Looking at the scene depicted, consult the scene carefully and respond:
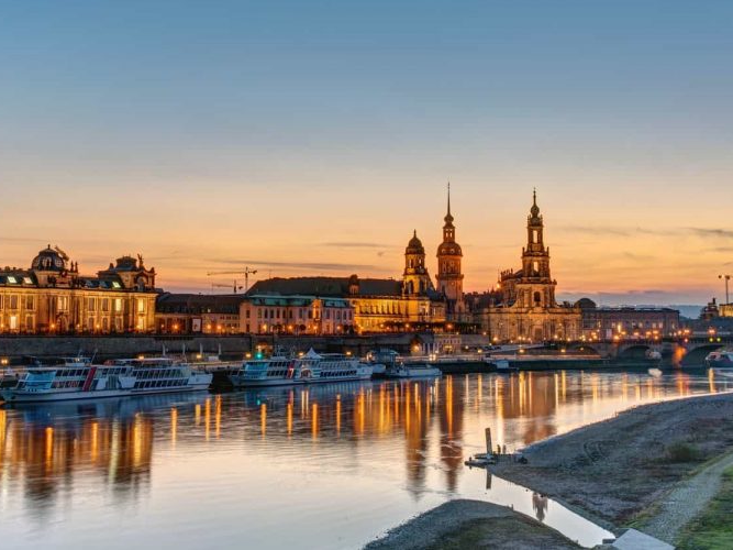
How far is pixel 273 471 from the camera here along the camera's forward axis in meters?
51.1

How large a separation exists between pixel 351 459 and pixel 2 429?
24.8 meters

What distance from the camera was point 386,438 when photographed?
65863 mm

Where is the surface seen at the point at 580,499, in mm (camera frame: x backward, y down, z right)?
(-41920, 8722, 8276)

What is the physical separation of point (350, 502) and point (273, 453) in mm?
15175

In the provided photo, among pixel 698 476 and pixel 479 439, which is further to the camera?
pixel 479 439

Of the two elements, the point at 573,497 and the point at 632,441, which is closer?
the point at 573,497

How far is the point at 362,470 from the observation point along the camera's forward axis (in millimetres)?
51794

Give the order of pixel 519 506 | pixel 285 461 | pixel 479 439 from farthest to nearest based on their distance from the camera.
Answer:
pixel 479 439 → pixel 285 461 → pixel 519 506

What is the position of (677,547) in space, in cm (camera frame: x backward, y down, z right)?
(-2932, 734, 835)

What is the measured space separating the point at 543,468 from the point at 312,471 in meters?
10.9

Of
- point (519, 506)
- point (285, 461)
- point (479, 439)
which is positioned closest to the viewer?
point (519, 506)

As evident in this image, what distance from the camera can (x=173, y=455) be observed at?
55.8 meters

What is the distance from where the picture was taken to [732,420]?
70.9 metres

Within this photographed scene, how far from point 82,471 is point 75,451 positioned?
23.6 ft

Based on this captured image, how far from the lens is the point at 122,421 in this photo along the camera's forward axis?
241 ft

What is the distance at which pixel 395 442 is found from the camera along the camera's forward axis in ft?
208

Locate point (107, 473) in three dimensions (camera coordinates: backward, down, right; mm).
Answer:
(-49091, 9297, -12144)

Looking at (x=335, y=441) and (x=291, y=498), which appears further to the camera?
(x=335, y=441)

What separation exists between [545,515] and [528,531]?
12.6ft

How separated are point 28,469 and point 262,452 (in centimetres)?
1325

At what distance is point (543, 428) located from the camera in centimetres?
7211

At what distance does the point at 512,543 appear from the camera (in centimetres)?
3405
